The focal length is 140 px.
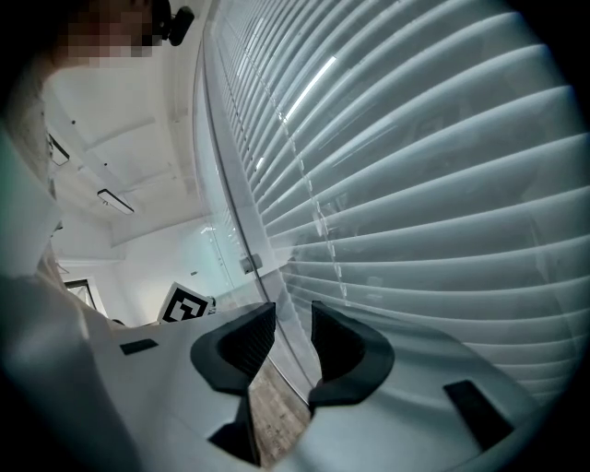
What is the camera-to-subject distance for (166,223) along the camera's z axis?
2.549 metres

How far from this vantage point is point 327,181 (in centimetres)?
11.3

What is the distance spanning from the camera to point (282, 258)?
0.228 metres

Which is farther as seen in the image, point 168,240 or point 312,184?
point 168,240

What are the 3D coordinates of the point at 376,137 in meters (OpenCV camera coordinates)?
(0.052, -0.060, 0.070)

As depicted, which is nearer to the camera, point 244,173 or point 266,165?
point 266,165

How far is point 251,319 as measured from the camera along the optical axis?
75 mm

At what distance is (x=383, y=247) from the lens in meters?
0.090

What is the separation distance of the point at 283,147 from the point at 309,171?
0.050 m

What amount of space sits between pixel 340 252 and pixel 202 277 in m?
3.451

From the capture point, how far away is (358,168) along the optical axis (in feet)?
0.289

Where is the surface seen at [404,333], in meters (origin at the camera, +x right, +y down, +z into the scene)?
(0.094, 0.086, 0.086)

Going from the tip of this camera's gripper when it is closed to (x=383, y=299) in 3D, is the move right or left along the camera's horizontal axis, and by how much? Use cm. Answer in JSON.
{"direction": "right", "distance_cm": 8.2}

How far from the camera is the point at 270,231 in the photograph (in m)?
0.235

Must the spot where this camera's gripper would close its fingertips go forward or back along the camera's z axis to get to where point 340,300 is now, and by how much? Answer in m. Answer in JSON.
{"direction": "forward", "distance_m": 0.037}

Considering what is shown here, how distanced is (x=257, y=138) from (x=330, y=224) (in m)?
0.169

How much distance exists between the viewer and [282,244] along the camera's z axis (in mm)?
213

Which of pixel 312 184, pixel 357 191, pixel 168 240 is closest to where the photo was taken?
pixel 357 191

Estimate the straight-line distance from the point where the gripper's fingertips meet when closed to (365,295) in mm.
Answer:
73

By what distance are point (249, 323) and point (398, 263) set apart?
10.5 centimetres

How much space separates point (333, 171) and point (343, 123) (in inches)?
1.45

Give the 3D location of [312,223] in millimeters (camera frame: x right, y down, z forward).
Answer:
(19, -11, 146)

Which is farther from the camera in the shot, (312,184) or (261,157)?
(261,157)

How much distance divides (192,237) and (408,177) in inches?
138.55

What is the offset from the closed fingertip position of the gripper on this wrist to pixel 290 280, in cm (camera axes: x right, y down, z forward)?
(0.1, 2.7, 12.3)

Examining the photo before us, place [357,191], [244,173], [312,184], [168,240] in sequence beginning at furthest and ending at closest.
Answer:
[168,240], [244,173], [312,184], [357,191]

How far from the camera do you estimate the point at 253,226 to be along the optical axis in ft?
0.858
